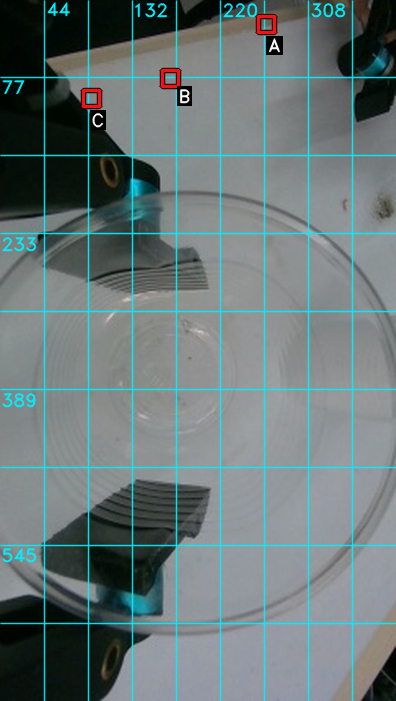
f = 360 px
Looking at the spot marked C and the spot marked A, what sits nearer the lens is the spot marked C.
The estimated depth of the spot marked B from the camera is 23 cm.
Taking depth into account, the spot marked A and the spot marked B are 10 cm apart.
